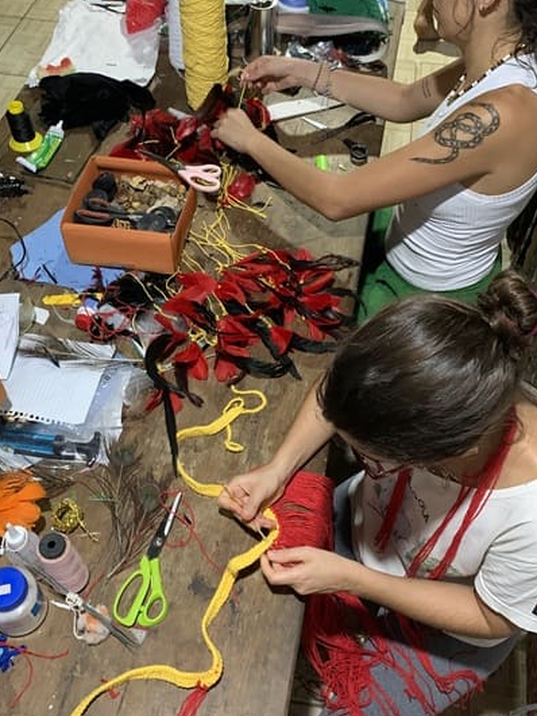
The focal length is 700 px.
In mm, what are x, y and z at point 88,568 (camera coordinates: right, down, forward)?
(-280, 327, 1065)

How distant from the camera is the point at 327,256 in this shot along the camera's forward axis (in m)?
1.53

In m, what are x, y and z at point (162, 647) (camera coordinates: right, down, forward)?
(-0.15, 0.42, 0.98)

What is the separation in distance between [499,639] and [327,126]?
51.0 inches

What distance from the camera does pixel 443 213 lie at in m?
1.58

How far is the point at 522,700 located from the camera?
1.78 metres

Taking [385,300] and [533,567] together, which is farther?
[385,300]

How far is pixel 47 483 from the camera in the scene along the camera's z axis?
1.17 meters

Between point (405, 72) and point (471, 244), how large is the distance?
228 cm

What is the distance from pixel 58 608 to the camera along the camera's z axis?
1.03 m

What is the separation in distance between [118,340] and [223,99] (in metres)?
0.70

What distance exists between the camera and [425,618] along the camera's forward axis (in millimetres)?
1134

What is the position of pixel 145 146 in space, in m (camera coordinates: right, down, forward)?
(-0.29, -0.50, 1.67)

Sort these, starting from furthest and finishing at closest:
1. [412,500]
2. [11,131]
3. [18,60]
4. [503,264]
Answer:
[18,60]
[503,264]
[11,131]
[412,500]

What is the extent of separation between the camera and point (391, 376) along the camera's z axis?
0.88 meters

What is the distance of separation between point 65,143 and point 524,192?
1.09 meters

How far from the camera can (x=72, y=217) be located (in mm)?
1452

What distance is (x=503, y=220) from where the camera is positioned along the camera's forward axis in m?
1.60

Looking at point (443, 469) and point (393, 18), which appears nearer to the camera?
point (443, 469)

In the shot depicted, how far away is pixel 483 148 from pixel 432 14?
505 mm

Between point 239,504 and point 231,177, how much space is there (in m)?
0.86

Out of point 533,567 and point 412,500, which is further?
point 412,500

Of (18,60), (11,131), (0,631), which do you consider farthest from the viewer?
(18,60)
